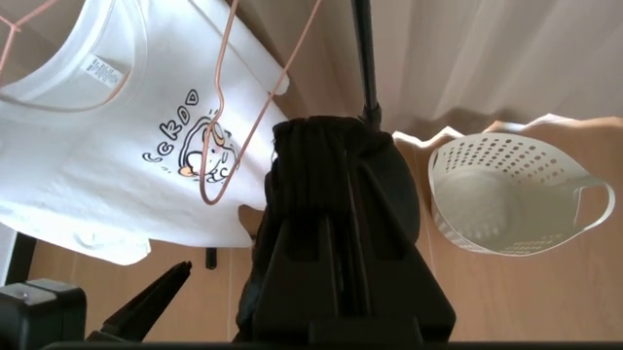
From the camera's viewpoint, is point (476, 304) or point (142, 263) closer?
point (476, 304)

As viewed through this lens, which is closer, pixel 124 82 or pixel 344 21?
pixel 124 82

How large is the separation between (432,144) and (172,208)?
3.510 feet

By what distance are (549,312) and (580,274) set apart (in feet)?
0.575

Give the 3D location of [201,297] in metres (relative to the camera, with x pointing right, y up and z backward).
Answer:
(-0.471, -0.517, -1.352)

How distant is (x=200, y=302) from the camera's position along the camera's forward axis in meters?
1.348

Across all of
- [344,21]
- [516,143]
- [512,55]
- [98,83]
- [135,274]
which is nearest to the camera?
[98,83]

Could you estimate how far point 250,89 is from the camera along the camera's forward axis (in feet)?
2.339

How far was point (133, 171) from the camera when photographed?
0.571m

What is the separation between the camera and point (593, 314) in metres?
1.053

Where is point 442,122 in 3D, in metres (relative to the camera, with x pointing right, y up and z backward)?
(0.497, 0.206, -1.213)

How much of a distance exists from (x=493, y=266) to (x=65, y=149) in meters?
1.288

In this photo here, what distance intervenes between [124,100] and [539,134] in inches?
57.15

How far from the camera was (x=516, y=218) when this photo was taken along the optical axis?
44.80 inches

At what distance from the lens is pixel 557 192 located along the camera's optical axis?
3.235 feet

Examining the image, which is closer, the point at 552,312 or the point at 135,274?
the point at 552,312

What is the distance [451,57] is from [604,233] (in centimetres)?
91.3

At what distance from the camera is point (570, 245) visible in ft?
3.709

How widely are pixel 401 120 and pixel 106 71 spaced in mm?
1036

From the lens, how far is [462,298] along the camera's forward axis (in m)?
1.143

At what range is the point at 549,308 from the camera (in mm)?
1081

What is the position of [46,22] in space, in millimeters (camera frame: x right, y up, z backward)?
(-505, 293, -592)

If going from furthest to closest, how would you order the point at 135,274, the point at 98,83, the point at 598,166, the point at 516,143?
the point at 135,274, the point at 598,166, the point at 516,143, the point at 98,83
